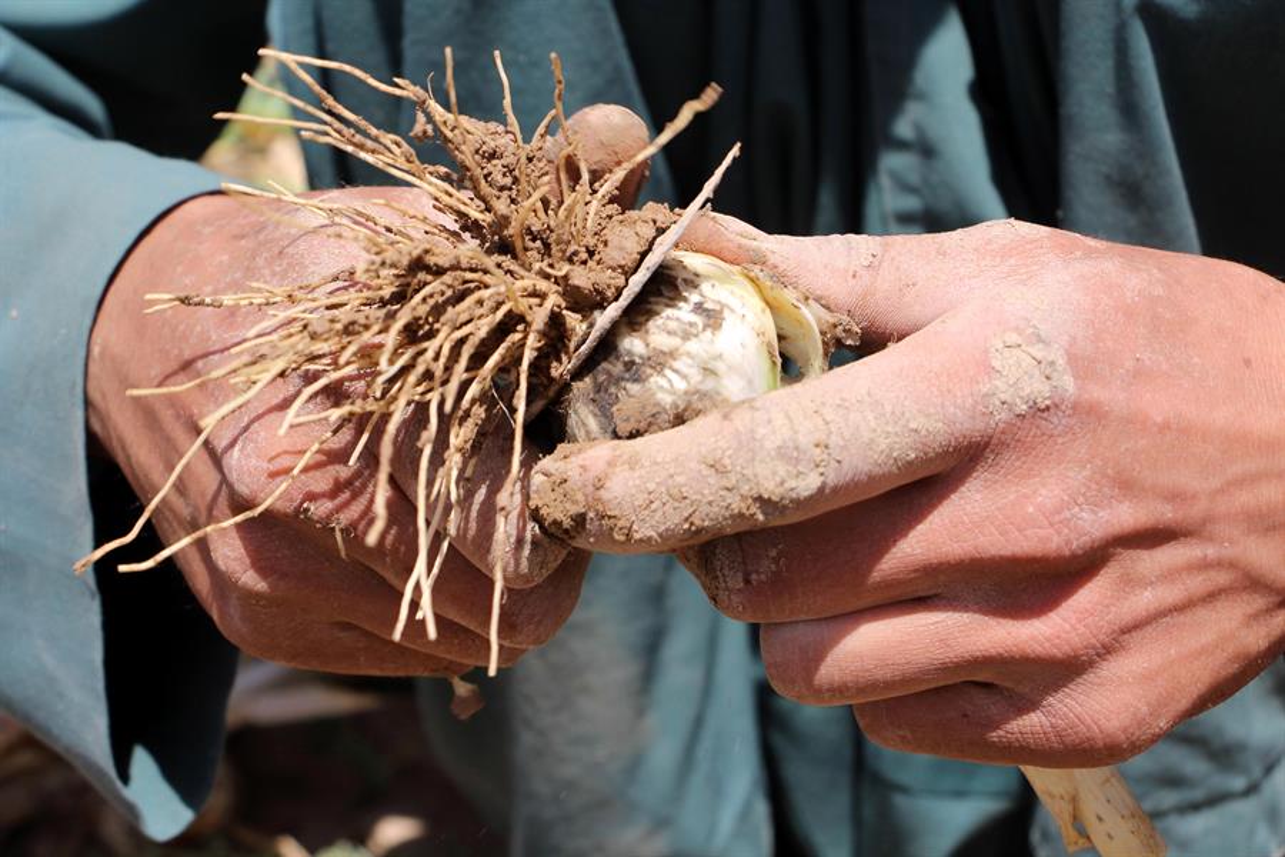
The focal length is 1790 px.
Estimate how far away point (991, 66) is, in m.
0.377
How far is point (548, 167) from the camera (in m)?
0.297
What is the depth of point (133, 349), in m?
0.329
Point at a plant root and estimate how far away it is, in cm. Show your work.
Location: (430, 300)
Edges: (139, 569), (561, 77)
Apparent span = sqrt((561 - 139)**2 + (569 - 77)**2) = 648 px
True span ~ 10.5 cm
Depth = focal length * true span / apparent span = 1790 * 10.5 / 648 = 29.0 cm
